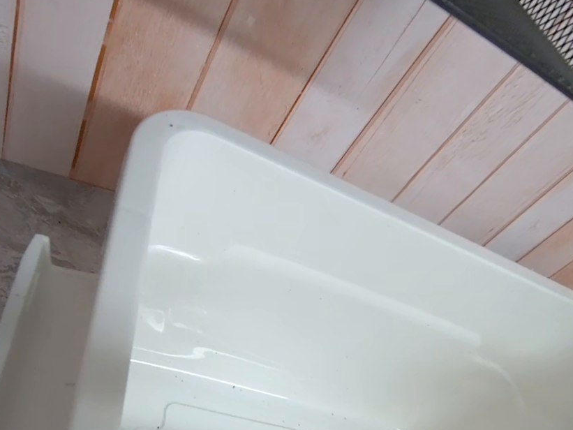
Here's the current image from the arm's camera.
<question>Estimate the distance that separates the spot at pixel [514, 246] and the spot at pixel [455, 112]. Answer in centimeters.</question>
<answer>Roughly 21.7 centimeters</answer>
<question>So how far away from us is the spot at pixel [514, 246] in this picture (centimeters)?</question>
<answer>Roughly 55.9 centimeters</answer>
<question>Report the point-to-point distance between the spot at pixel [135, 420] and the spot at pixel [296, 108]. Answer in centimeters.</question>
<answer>Roughly 24.3 centimeters</answer>
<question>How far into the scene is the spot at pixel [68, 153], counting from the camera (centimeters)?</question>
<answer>Roughly 36.0 centimeters</answer>
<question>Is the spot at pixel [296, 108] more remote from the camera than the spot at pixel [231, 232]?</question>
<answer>Yes</answer>
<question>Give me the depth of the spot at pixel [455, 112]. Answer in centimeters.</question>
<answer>Roughly 41.5 centimeters</answer>
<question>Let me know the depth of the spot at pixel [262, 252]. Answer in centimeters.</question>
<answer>Roughly 25.5 centimeters</answer>
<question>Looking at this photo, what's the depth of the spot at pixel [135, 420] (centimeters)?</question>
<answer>Roughly 27.5 centimeters</answer>
